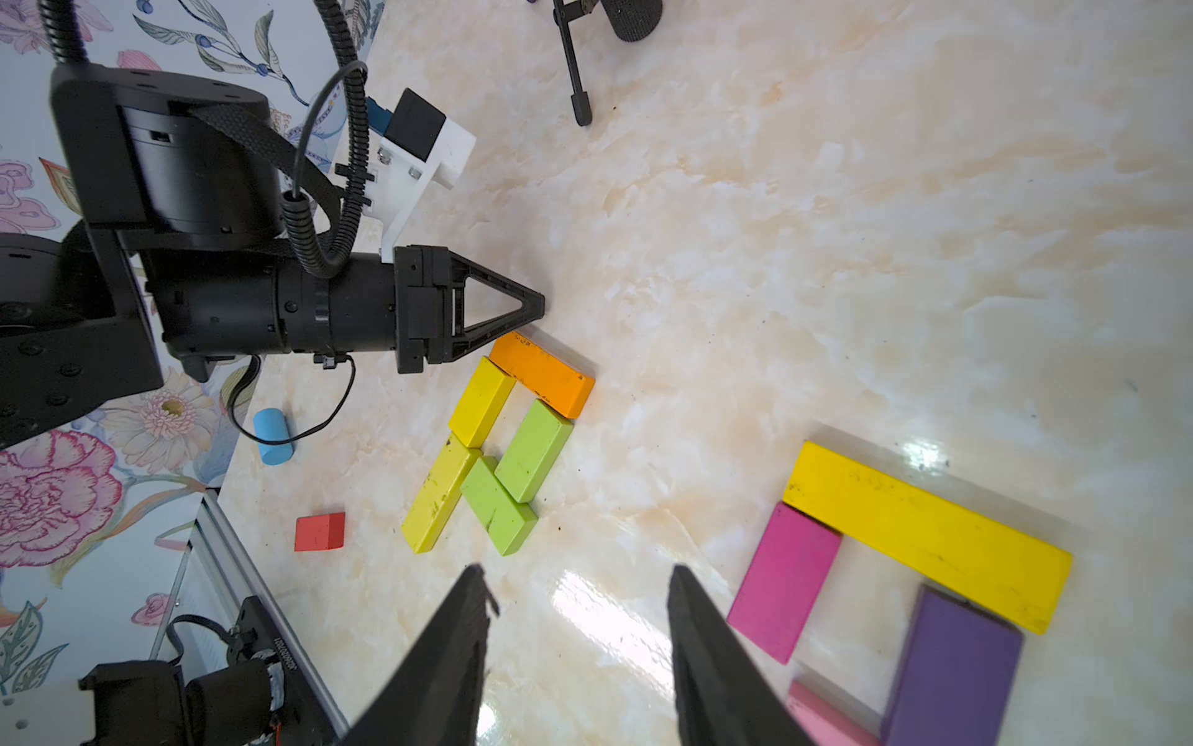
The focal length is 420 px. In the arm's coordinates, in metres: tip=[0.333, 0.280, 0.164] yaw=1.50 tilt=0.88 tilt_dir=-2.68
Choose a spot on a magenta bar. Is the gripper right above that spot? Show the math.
Magenta bar: pixel (784, 582)
Spot straight below the gripper: (738, 533)
Gap right in the picture ≈ 0.023 m
Gap up in the picture ≈ -0.016 m
Picture right, in the arm's axes = (cos(yaw), sin(yaw)) = (cos(1.50), sin(1.50)) = (0.071, 0.997)
Picture up, in the arm's axes = (-sin(yaw), cos(yaw)) = (-0.997, 0.071)
Move = gap right * picture right + gap up * picture up = 0.023 * (0.071, 0.997) + (-0.016) * (-0.997, 0.071) = (0.018, 0.022) m
Goal = tip + move = (0.333, 0.280) + (0.018, 0.022) = (0.351, 0.302) m
Length of the move = sqrt(0.018^2 + 0.022^2) = 0.028 m
Lined up (within 0.02 m)? 0.028 >= 0.02, so no
